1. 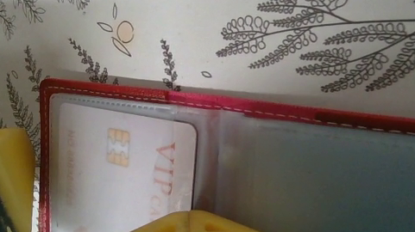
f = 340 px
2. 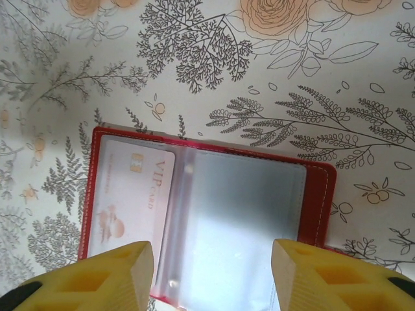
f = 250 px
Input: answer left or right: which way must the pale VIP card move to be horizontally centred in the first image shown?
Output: right
